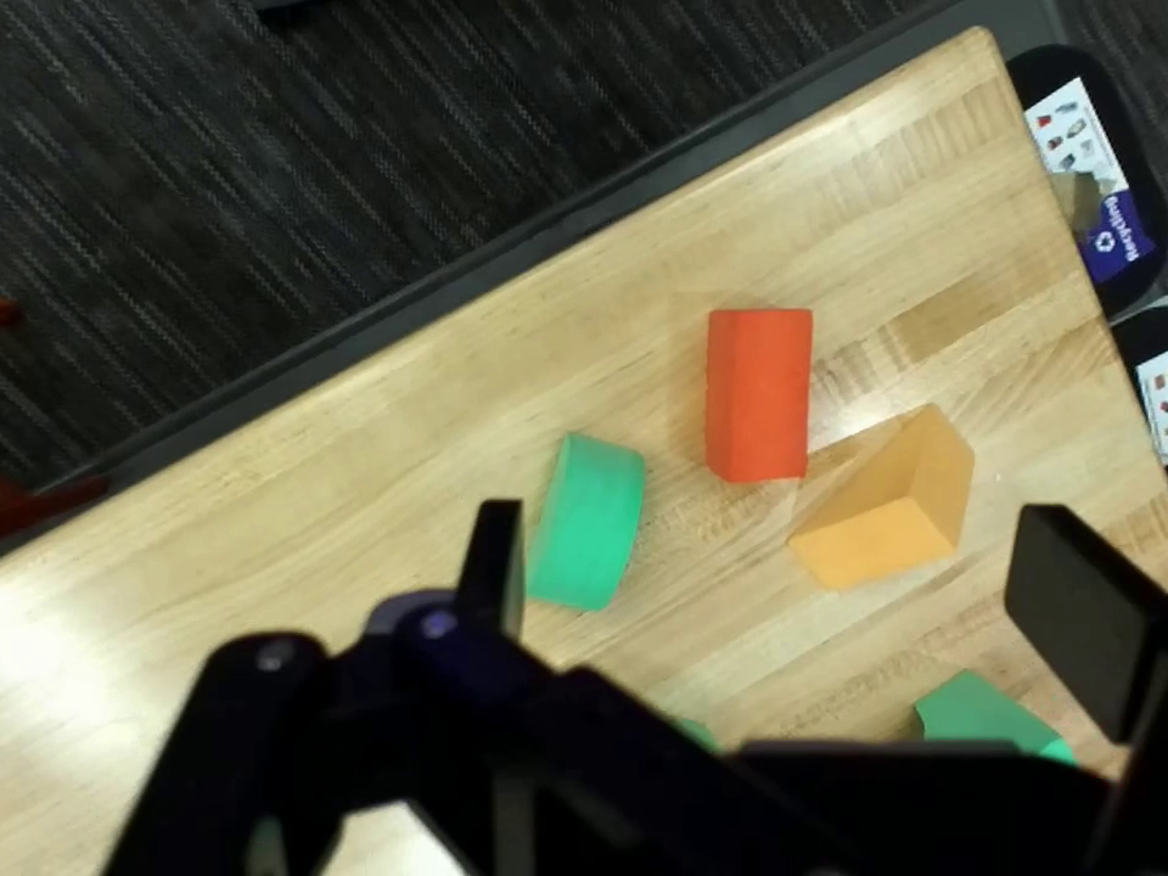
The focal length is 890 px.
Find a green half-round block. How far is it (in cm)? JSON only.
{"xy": [590, 523], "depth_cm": 38.1}
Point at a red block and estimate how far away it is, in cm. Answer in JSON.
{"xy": [759, 396], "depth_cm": 38.6}
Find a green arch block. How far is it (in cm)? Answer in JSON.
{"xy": [982, 713], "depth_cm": 44.0}
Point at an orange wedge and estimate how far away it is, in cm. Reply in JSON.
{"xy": [882, 518], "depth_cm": 40.6}
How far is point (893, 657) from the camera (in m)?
0.46
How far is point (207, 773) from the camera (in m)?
0.09
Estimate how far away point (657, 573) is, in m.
0.43
